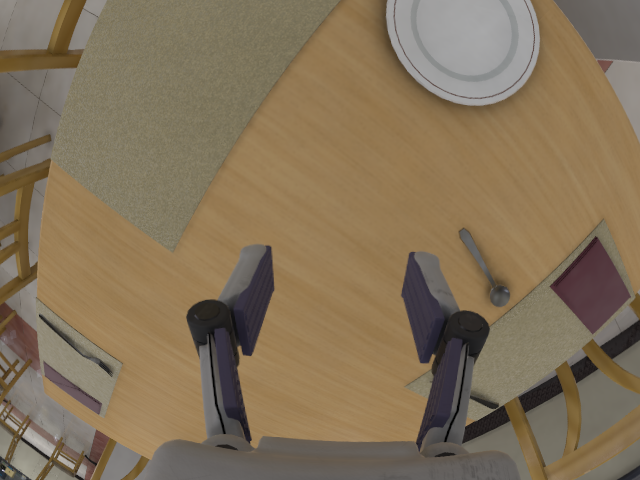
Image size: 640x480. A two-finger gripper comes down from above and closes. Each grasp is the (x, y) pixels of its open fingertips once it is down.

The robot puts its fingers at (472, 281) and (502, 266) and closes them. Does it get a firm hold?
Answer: Yes

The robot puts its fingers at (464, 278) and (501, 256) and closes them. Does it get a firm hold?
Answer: Yes

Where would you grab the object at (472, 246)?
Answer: [[476, 280], [498, 267]]

